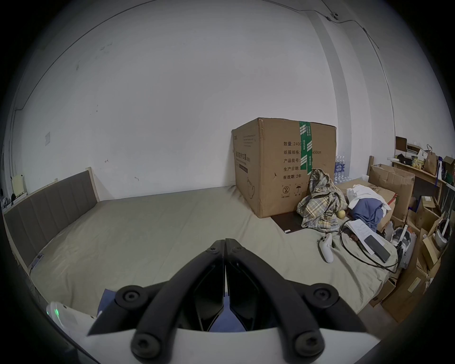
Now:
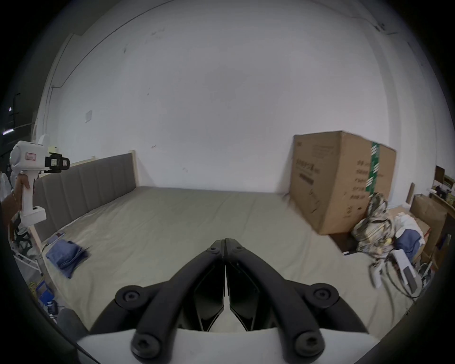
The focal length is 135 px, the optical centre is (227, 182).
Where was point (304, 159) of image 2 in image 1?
[239, 150]
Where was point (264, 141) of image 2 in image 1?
[204, 140]
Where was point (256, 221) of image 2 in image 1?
[198, 214]
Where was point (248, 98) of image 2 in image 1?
[185, 101]
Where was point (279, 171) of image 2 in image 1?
[222, 166]
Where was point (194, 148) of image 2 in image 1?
[141, 157]
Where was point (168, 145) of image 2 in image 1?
[119, 157]
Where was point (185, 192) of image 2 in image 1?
[139, 199]
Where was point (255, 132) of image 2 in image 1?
[194, 133]
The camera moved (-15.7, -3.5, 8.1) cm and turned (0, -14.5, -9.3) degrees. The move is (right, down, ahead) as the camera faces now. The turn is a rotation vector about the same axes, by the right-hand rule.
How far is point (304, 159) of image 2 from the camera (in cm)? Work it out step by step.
In image 1: (239, 150)
Lens distortion: too large to triangulate
Depth ≈ 81.1 cm
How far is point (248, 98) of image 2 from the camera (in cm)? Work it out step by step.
In image 1: (185, 101)
Lens distortion: too large to triangulate
Depth ≈ 93.0 cm
